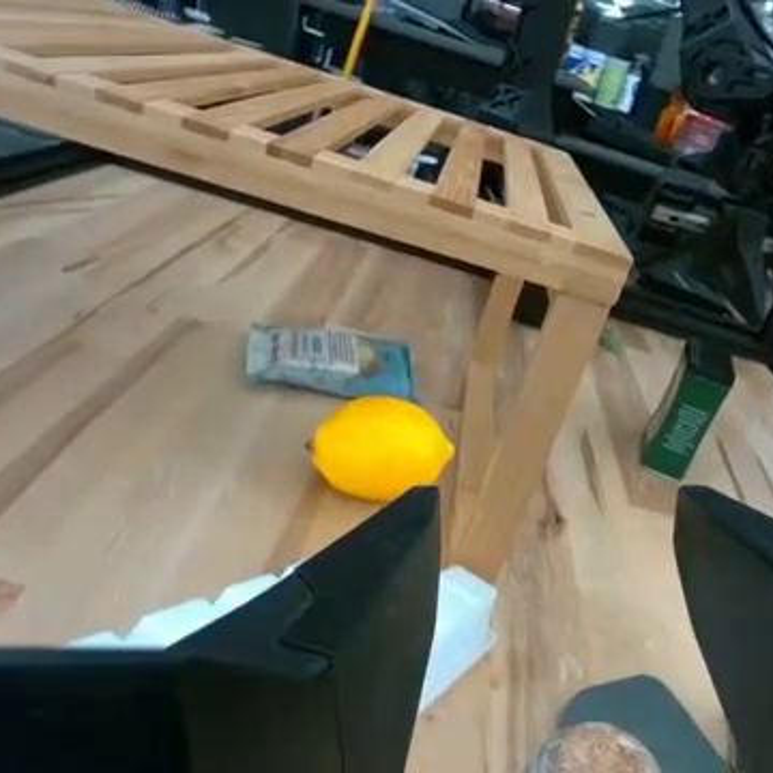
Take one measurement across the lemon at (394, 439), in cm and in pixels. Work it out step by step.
True size: about 5.8 cm
Edges: (329, 483), (431, 415)
Apparent size = sqrt((431 - 329)^2 + (483 - 415)^2) = 123 px
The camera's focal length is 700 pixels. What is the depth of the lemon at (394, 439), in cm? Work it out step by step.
Depth = focal length * true size / apparent size = 700 * 5.8 / 123 = 33.0 cm
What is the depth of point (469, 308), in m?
0.621
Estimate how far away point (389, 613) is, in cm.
7.4
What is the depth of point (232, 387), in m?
0.395
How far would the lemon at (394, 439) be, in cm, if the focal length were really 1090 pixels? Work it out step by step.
Depth = focal length * true size / apparent size = 1090 * 5.8 / 123 = 51.4 cm
